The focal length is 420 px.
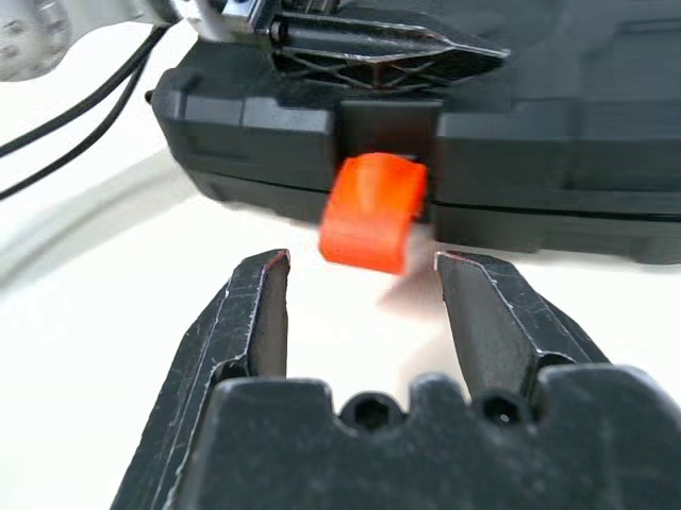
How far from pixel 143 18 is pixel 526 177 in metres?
0.155

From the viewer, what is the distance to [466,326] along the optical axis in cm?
9.1

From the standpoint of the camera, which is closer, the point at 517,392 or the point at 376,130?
the point at 517,392

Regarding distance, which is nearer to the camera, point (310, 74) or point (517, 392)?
point (517, 392)

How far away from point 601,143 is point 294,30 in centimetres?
10.0

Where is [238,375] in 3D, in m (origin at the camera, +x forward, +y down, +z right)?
(0.062, 0.018, -0.014)

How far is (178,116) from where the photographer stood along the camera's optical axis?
0.164 metres

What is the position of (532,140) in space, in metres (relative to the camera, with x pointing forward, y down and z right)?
(0.115, -0.031, 0.055)

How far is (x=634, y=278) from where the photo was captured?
0.498 ft

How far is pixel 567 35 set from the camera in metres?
0.136

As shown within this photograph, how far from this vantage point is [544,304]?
0.071 metres

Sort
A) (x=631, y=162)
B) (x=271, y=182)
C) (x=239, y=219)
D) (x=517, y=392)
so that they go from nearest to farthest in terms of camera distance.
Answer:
(x=517, y=392), (x=631, y=162), (x=271, y=182), (x=239, y=219)

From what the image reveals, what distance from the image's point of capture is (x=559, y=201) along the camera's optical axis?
5.03 inches

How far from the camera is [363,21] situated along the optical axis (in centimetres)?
13.0

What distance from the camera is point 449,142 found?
123 millimetres

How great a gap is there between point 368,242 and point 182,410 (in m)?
0.076

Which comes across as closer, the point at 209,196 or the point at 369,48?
the point at 369,48

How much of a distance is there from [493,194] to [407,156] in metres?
0.030

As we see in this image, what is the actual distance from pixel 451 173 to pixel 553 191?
31 millimetres

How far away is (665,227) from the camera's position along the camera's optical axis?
0.419ft

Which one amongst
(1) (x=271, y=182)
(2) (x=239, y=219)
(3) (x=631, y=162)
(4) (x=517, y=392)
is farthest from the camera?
(2) (x=239, y=219)

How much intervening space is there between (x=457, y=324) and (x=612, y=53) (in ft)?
0.325

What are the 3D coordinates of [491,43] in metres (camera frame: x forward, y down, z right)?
(0.127, -0.064, 0.048)
